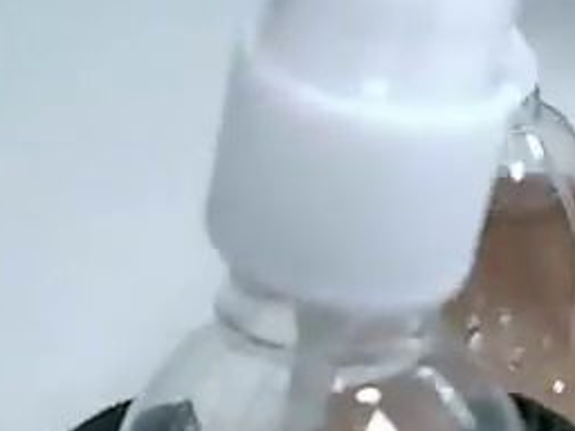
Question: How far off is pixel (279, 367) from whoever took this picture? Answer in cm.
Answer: ~10.3 cm.

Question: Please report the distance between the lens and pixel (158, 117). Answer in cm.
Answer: ~47.7 cm.

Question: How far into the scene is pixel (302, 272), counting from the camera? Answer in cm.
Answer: ~9.7 cm.

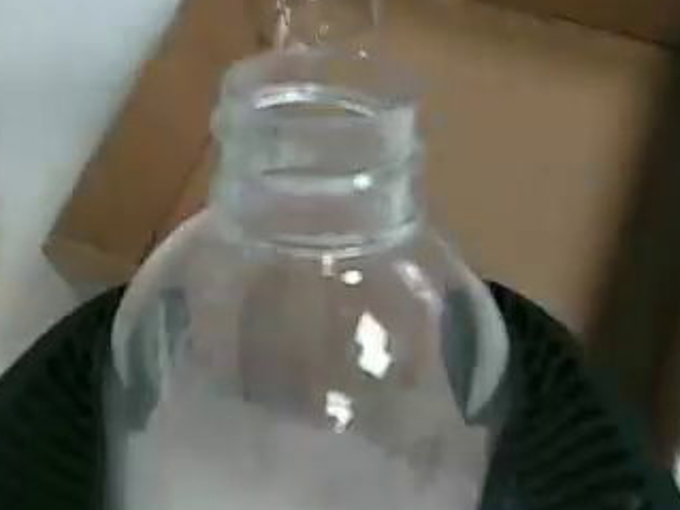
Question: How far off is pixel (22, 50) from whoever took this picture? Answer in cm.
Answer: ~33.9 cm.

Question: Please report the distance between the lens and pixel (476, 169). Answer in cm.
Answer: ~29.8 cm.

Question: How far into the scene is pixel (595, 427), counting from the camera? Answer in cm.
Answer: ~10.3 cm.

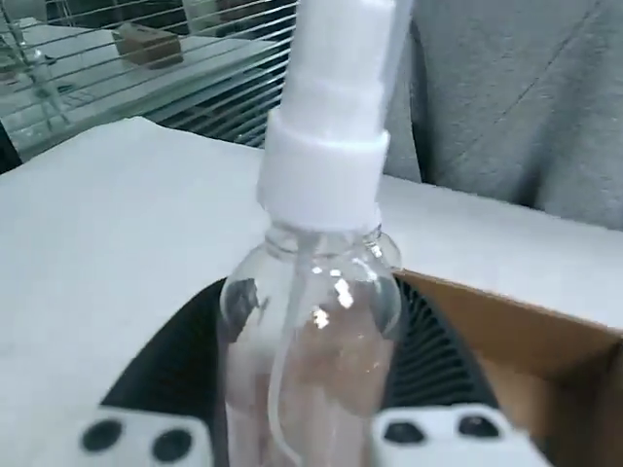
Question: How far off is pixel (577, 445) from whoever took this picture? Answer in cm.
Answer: ~23.6 cm.

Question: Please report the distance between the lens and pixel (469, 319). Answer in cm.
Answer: ~26.7 cm.

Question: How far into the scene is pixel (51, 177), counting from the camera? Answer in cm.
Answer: ~56.5 cm.

